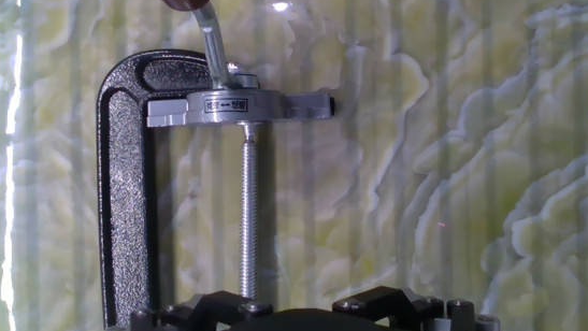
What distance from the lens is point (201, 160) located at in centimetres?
41.5

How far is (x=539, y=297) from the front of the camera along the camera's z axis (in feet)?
1.35

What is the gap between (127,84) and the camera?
1.311 ft

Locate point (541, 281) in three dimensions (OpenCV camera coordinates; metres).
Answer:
(0.212, 0.099, 0.413)

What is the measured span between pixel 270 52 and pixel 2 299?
0.30 meters

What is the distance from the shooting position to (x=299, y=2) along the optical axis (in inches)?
16.22

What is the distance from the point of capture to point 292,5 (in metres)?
0.41

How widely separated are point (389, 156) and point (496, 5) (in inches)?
6.20

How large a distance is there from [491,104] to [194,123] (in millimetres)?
249

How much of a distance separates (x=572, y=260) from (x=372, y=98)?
22.1 cm

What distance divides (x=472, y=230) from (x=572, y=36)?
187 millimetres

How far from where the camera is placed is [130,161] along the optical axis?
0.40 m

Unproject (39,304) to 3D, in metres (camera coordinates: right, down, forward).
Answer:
(-0.213, 0.116, 0.418)

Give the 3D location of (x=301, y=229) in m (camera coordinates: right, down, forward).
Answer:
(0.006, 0.054, 0.414)

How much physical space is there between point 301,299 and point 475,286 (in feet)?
0.49

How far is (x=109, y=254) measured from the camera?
0.41 m

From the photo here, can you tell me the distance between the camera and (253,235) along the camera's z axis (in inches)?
15.77

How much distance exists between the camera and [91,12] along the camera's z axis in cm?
41.4
